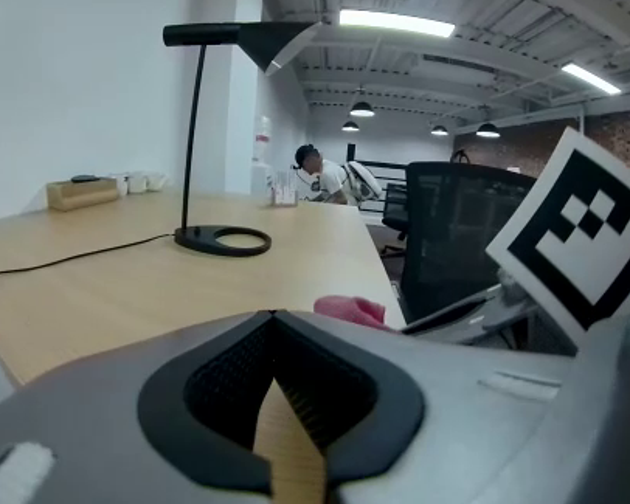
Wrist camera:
| distance camera to the surface at (83,324) | 0.186 m |
| the surface at (239,207) ↔ the surface at (241,222) distance | 0.201 m |
| which farther the surface at (131,193) or the surface at (62,193) | the surface at (131,193) |
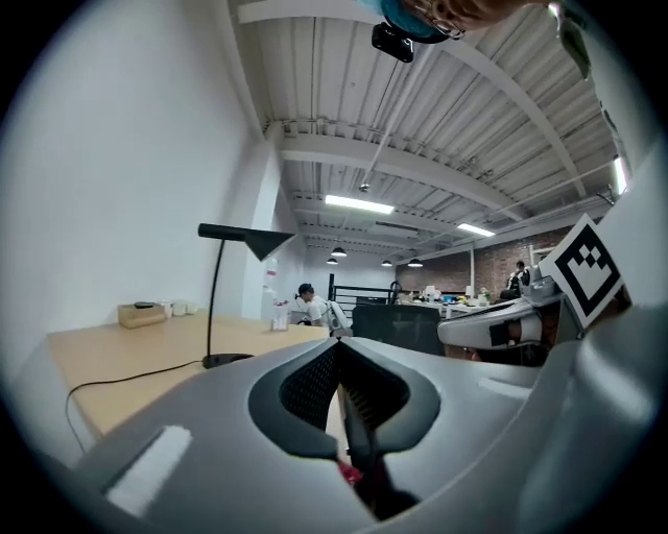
| distance camera to the surface at (330,130) | 1.691 m |
| the surface at (330,130) ↔ the surface at (460,160) distance | 1.991 m |
| which farther the surface at (270,137) or the surface at (460,160) | the surface at (460,160) |
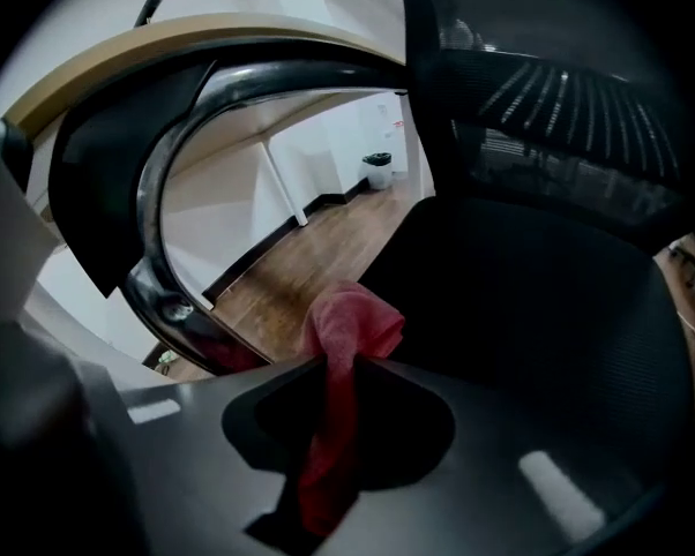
| distance camera to the surface at (294,198) | 1.211 m |
| the surface at (304,130) ↔ the surface at (294,198) distance | 0.537 m |
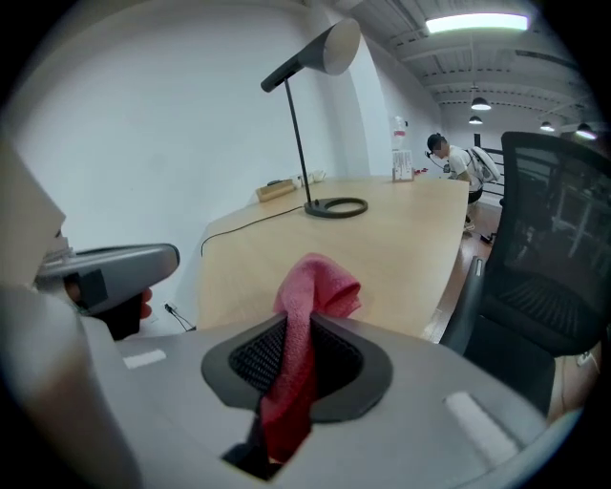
| distance camera to the surface at (291,261) | 0.260 m |
| the surface at (291,261) ↔ the surface at (254,234) distance | 0.217 m |
